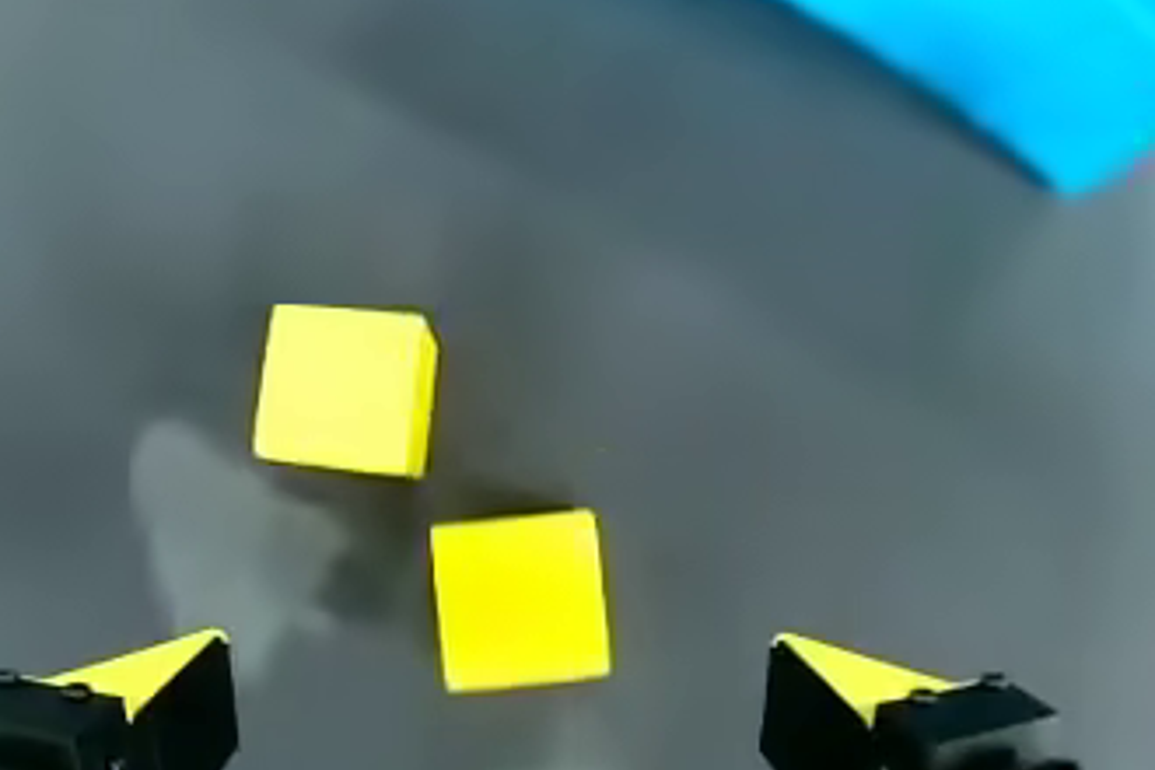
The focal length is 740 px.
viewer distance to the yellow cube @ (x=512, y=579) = 12.9 cm
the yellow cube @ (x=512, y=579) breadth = 2.9 cm
